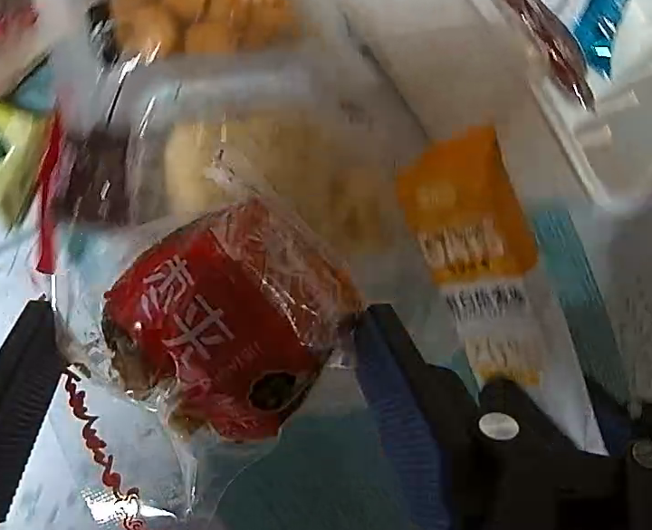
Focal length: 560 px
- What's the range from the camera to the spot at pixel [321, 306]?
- 11.7 centimetres
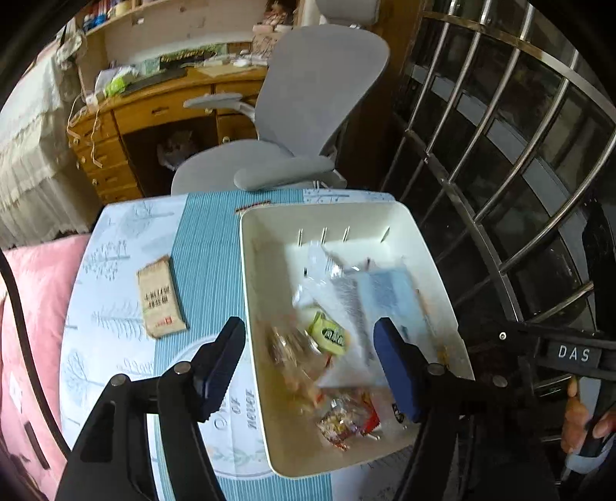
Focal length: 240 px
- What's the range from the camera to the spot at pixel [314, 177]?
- 50.2 centimetres
